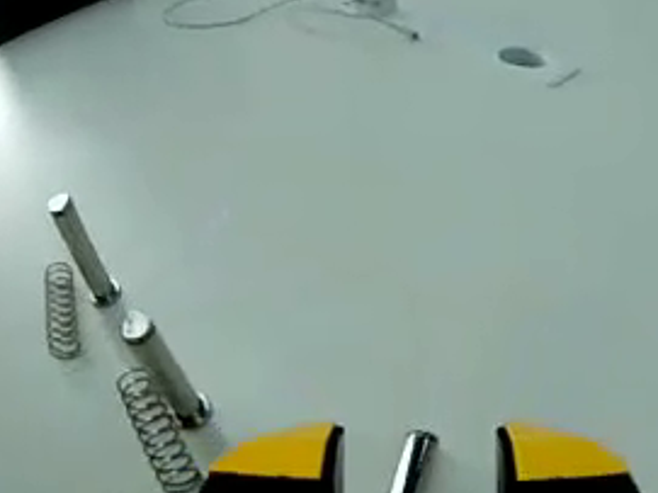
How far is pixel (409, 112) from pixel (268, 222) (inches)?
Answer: 5.3 inches
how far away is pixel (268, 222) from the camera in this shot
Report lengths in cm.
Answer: 26.4 centimeters
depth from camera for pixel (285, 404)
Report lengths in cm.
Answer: 18.9 centimeters
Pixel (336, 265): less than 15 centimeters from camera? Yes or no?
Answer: no
